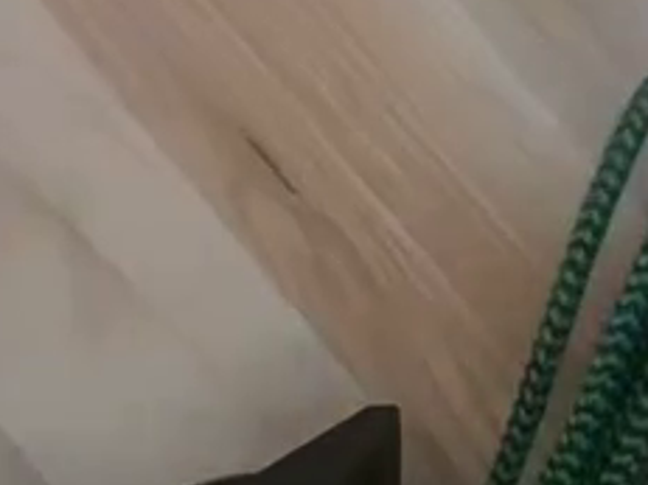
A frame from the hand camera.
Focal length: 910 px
Query: Work out how far point (391, 267) is from the camera's viewpoint.
Result: Around 125 millimetres.
Query: Of point (161, 43) and point (584, 273), which one is farther from the camera?
Result: Point (161, 43).
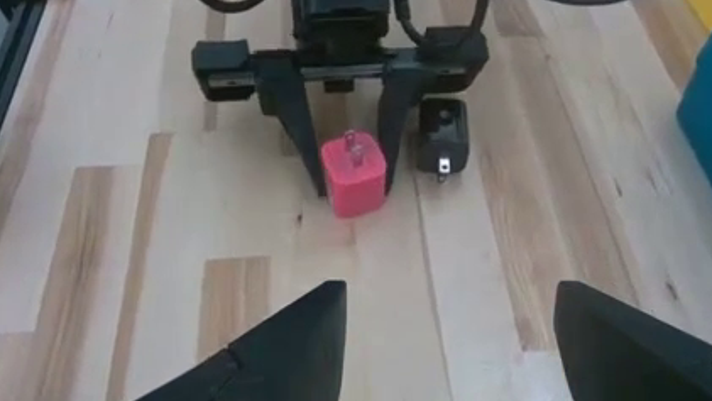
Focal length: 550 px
Query: Work out how far point (171, 312) is from the camera's viewpoint.
Result: Around 315 millimetres.
Query: Of point (197, 263) and point (672, 110), which one is farther from the camera?
Result: Point (672, 110).
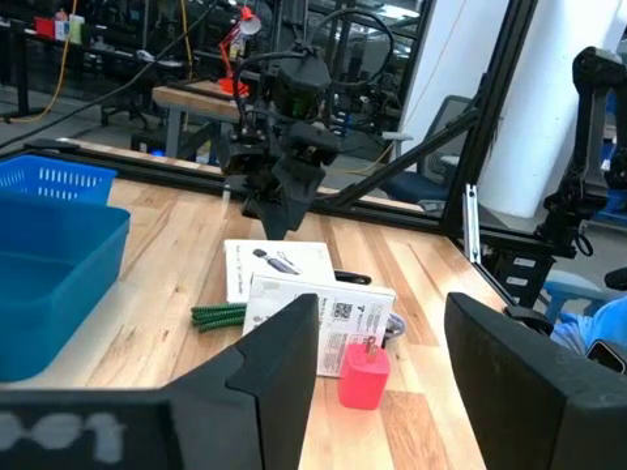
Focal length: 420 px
Query: Work out how far point (238, 186) is from the camera's viewpoint.
Result: Around 749 millimetres.
Query: Of point (461, 422) and point (314, 116), which one is farther from the camera?
Result: Point (314, 116).
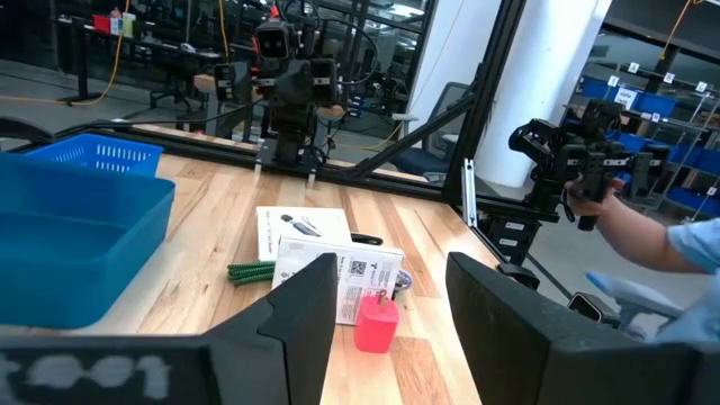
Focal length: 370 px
Query: Work out how far point (389, 187) is from the camera's viewpoint.
Result: Around 793 millimetres.
Query: Of point (516, 110) and point (201, 207), which one is farther from the camera?
Result: Point (516, 110).
